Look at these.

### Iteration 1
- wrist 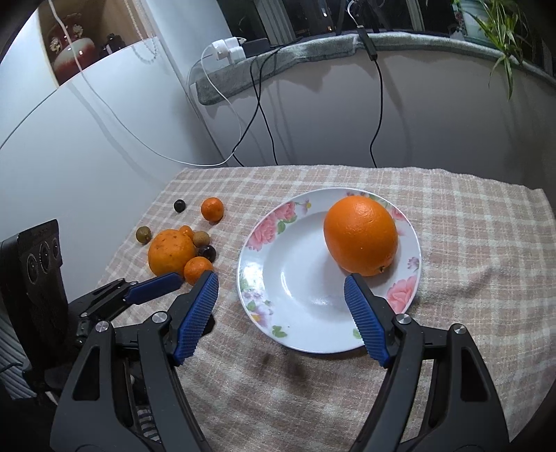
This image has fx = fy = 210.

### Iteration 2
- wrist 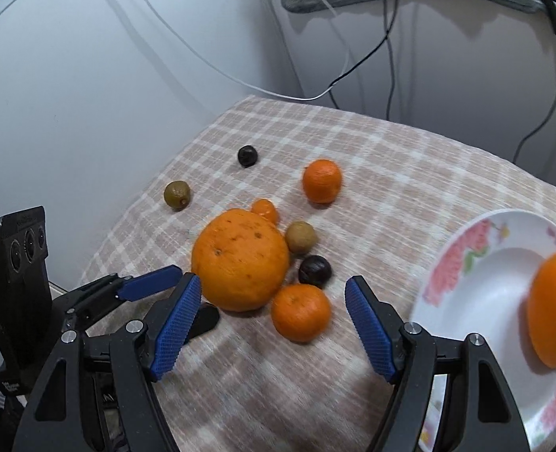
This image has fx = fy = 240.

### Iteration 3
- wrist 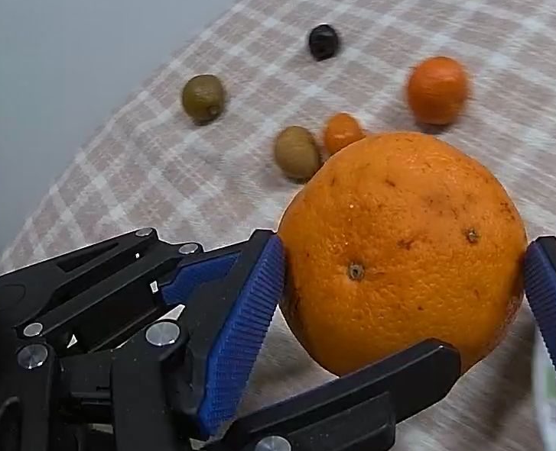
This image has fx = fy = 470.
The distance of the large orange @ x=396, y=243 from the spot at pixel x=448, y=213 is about 1.4 cm.
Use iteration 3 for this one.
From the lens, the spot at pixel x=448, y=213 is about 10.7 cm away.
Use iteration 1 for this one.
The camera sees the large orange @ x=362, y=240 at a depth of 15.8 cm.
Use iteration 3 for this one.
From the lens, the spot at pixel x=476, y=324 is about 10.6 cm away.
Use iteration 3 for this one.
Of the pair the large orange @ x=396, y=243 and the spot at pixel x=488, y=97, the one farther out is the spot at pixel x=488, y=97.
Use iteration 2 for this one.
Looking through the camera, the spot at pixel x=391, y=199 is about 19.3 cm away.
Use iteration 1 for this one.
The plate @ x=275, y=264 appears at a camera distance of 22.6 cm.
